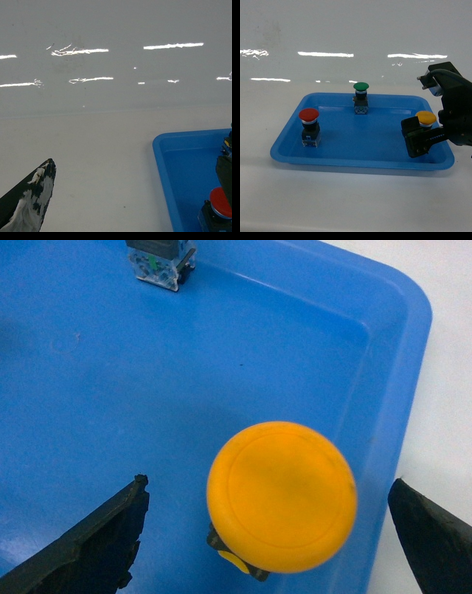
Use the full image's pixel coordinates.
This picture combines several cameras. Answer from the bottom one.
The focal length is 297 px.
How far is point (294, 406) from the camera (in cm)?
17.0
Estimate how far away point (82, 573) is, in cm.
6.8
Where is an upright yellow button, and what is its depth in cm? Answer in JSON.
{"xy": [282, 495], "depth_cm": 7.3}
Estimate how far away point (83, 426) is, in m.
0.157
